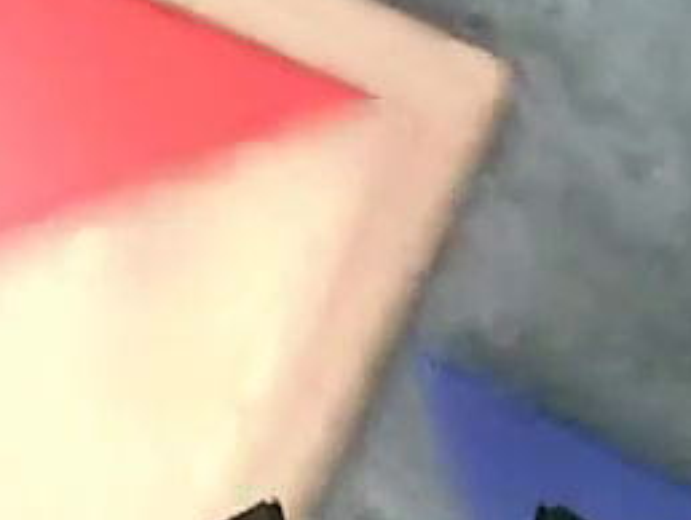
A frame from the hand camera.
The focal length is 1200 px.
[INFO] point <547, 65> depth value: 0.160 metres
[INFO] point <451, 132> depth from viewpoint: 0.153 metres
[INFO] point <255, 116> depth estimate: 0.153 metres
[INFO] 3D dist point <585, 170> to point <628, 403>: 0.034 metres
